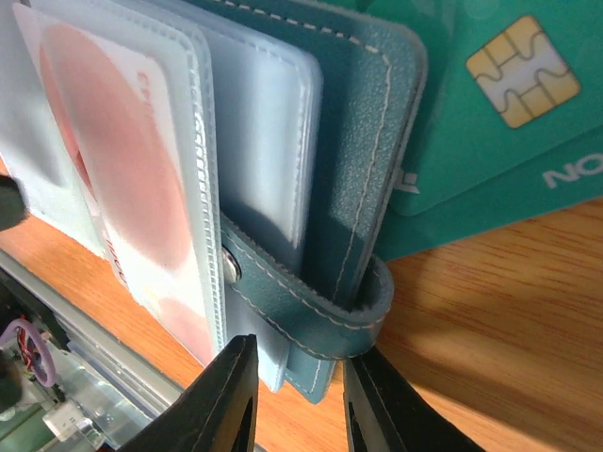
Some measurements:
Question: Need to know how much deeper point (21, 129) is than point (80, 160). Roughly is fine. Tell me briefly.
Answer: Estimated 0.02 m.

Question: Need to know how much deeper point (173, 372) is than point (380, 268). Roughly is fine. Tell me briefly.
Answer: Estimated 0.15 m.

